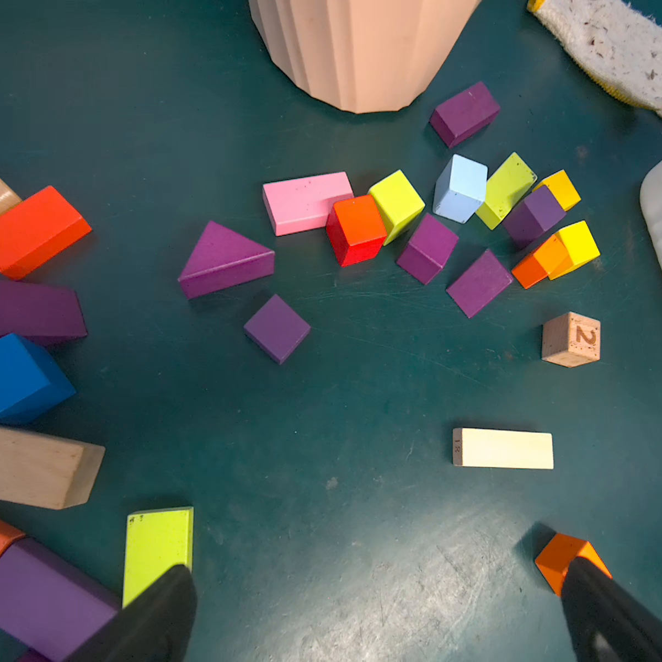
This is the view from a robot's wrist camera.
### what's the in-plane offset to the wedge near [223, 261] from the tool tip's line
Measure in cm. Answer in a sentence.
For the TCP to aim directly at the wedge near [223, 261], the required in-plane correction is 8.9 cm to the left and 3.8 cm up.

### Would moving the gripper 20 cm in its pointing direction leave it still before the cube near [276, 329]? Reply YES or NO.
NO

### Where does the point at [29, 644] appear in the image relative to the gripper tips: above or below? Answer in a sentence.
The point at [29, 644] appears below the gripper tips in the image.

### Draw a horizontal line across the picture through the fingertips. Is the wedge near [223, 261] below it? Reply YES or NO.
NO.

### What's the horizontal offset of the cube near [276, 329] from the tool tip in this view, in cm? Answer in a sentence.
The off-center distance of the cube near [276, 329] from the gripper centerline is 6.2 cm to the left.

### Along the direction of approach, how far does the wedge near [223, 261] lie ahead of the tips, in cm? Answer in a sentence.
Along where the gripper points, the separation between its tips and the wedge near [223, 261] is 15.5 cm.

